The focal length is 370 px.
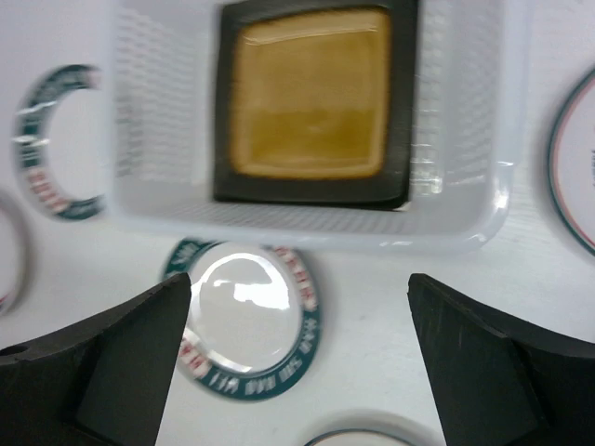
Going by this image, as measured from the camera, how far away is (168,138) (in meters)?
0.404

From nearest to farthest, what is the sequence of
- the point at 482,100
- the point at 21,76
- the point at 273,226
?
the point at 482,100, the point at 273,226, the point at 21,76

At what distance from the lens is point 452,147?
307 mm

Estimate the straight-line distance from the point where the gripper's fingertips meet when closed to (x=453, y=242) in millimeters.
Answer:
142

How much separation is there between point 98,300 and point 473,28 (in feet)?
1.669

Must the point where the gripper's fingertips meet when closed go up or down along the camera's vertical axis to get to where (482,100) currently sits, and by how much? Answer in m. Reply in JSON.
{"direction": "up", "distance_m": 0.111}

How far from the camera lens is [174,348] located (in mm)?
131

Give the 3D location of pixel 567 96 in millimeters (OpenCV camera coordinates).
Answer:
(226, -110, 307)

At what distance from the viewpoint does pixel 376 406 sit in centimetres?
36.6

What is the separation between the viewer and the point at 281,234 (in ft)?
0.932

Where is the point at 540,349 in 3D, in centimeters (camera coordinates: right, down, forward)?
(4.6, 2.4, 6.9)

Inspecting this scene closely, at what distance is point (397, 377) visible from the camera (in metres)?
0.359

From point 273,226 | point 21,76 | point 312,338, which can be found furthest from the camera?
point 21,76

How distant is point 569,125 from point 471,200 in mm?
134

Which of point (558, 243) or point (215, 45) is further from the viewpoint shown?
point (215, 45)

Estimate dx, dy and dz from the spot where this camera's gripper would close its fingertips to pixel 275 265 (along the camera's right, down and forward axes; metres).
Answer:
(-0.026, 0.020, 0.247)

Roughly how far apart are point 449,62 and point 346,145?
0.371ft

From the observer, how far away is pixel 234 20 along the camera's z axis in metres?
0.369

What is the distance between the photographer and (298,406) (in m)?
0.392

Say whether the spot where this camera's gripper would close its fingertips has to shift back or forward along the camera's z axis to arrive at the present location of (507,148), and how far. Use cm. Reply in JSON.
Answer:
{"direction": "forward", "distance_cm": 9.3}

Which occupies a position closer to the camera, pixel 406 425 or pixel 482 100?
pixel 482 100

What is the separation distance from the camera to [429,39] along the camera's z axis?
1.103 ft

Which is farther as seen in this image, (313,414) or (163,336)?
(313,414)

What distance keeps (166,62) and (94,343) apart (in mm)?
386

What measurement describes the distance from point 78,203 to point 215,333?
0.248 meters

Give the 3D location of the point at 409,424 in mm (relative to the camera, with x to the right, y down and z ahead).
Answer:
(106, 195, 356)

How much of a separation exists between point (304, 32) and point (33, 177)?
0.412 metres
